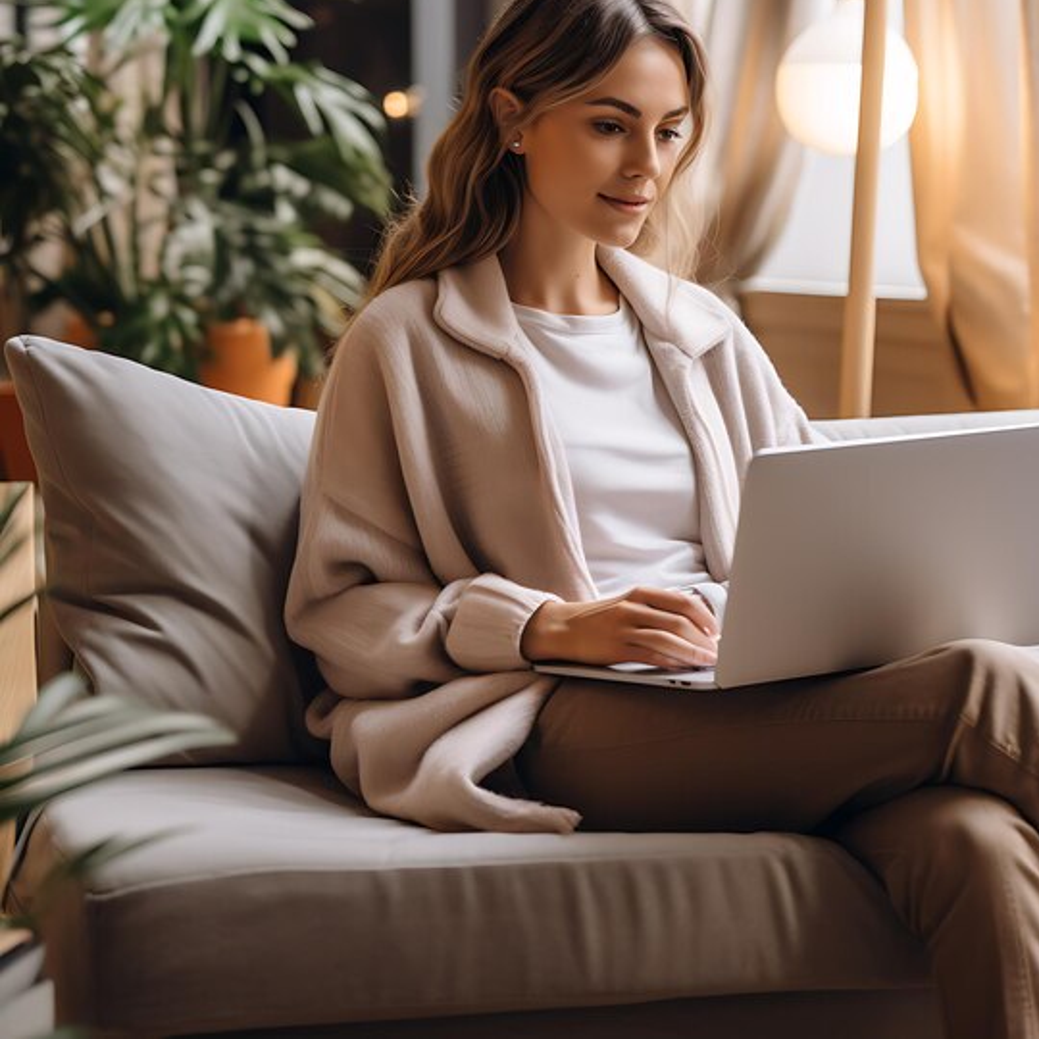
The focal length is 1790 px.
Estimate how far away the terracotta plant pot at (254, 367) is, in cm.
489.1
